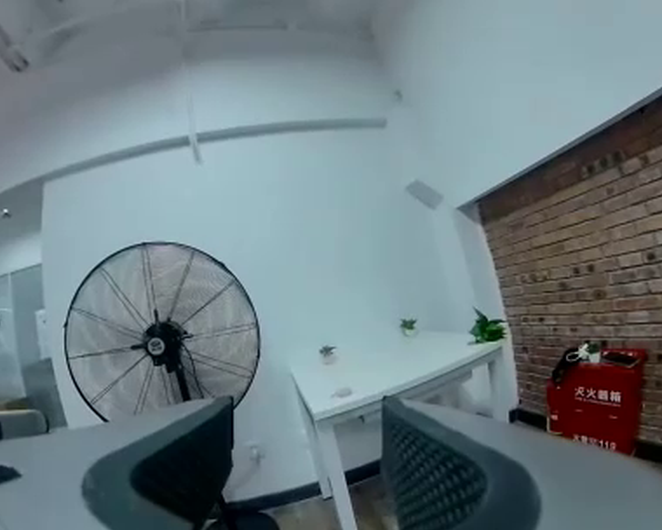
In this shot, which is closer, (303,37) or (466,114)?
(466,114)

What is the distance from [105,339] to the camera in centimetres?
75.3

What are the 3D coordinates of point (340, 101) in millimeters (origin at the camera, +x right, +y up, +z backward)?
(76, 1041, -1540)

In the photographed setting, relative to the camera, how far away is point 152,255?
2.750 feet

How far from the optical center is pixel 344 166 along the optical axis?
5.015 ft

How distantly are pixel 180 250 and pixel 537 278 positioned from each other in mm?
1688

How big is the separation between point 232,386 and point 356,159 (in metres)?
1.397

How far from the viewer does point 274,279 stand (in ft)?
4.272

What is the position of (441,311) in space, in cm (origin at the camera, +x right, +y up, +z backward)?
(67.1, -27.5, -153.2)

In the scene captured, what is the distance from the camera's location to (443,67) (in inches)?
49.41

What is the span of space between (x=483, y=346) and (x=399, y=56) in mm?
1834

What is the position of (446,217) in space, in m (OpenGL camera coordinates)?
(0.704, 0.290, -1.536)

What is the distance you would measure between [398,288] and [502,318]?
69.1 cm

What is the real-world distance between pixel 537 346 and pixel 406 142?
1.440 metres

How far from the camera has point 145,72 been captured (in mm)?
1235

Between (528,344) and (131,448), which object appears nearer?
(131,448)

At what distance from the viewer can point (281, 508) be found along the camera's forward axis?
1.052m

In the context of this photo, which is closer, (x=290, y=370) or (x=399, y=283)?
(x=290, y=370)

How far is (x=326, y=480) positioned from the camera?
44.27 inches

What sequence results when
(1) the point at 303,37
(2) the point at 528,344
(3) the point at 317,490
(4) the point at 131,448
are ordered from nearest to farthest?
(4) the point at 131,448 → (3) the point at 317,490 → (2) the point at 528,344 → (1) the point at 303,37

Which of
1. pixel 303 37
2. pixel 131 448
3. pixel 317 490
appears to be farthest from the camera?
pixel 303 37

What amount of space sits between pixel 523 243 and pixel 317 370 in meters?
1.255

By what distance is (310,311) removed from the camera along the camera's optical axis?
132.5cm
